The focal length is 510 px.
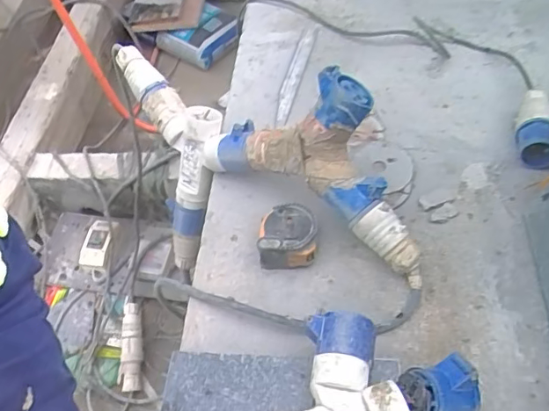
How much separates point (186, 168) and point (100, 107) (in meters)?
1.145

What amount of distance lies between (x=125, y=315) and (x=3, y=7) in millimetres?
1618

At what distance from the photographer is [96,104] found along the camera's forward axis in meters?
1.709

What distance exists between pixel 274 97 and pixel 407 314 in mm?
371

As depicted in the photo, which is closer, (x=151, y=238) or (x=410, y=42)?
(x=410, y=42)

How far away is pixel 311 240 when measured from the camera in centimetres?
55.8

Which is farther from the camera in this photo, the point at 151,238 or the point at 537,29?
the point at 151,238

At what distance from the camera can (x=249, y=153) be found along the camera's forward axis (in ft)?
1.965

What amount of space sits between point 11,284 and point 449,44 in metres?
0.671

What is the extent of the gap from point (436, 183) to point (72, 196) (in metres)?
1.108

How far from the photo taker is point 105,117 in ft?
5.663

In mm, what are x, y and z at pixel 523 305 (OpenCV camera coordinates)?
(253, 102, 520)

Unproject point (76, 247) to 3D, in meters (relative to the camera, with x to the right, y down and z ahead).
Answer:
(-0.543, 0.115, 1.403)

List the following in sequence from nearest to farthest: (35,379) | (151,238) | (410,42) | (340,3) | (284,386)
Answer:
(35,379)
(284,386)
(410,42)
(340,3)
(151,238)

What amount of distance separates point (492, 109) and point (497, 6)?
22.5cm

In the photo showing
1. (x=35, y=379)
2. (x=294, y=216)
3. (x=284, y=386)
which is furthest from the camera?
(x=294, y=216)

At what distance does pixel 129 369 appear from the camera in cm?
122.2

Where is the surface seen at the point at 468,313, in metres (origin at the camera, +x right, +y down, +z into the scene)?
(0.200, 0.111, 0.526)

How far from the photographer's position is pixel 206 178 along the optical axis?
68.4 centimetres

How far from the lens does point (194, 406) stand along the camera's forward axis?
46.8 centimetres

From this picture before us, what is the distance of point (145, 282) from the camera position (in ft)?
4.407

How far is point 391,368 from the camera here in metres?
0.467

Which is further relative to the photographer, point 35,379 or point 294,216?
point 294,216
